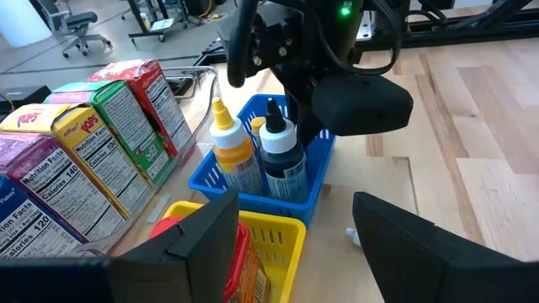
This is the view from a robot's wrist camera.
Q: Which direction, left or right, aligns the end effector with the yellow bottle seen at column 232, row 156?
Options: right | left
A: left
Q: I need to know whether the yellow basket seen at column 269, row 240 is less than 5 cm from the hand's fingertips.
Options: Yes | No
A: No
Q: Distance the end effector must still advance to come level with the yellow bottle seen at column 232, row 156?
Options: 3.4 cm | 6.2 cm | 20.8 cm | 11.3 cm
A: 11.3 cm
Q: How far off are the gripper fingertips from the taller black bottle seen at column 282, row 160?
Options: 10.1 cm | 41.5 cm | 84.2 cm | 20.4 cm
A: 10.1 cm
